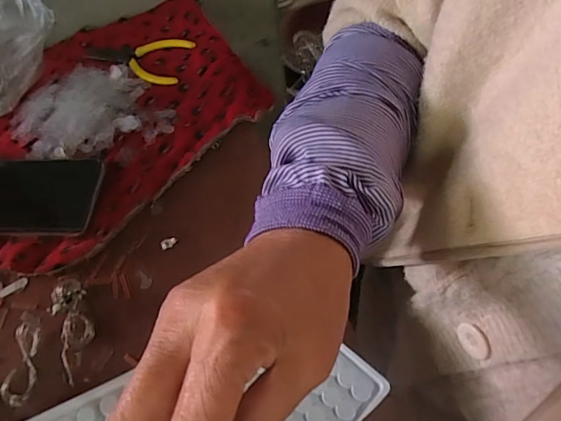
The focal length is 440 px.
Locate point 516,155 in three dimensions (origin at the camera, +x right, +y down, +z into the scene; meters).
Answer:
(0.116, -0.027, 0.222)

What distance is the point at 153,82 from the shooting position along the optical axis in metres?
0.45

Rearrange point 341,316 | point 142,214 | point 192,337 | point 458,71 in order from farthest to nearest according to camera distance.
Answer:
point 142,214
point 458,71
point 341,316
point 192,337

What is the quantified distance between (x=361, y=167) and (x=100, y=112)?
0.29 meters

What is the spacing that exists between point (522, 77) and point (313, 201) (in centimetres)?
12.1

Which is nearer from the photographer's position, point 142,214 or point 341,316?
point 341,316

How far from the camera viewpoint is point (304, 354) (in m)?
0.18

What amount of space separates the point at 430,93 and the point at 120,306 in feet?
0.89

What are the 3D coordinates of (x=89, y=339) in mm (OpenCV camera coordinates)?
(-144, 97, 326)

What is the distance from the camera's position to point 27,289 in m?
0.36

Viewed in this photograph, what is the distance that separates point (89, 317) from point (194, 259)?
91 mm

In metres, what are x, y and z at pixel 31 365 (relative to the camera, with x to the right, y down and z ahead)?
(-0.184, 0.114, 0.317)

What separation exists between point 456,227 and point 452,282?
0.143ft

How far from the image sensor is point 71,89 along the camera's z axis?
439mm

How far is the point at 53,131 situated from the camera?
422mm

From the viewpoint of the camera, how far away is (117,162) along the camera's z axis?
0.40 metres

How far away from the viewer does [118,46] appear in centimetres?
48.7

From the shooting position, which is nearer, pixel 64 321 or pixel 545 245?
pixel 545 245

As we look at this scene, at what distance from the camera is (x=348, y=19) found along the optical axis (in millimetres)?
334

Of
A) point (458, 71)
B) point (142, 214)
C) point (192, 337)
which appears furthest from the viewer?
point (142, 214)

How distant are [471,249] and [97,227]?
0.28 m

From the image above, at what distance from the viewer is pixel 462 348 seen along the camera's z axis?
31.3 centimetres

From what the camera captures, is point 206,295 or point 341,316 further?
point 341,316
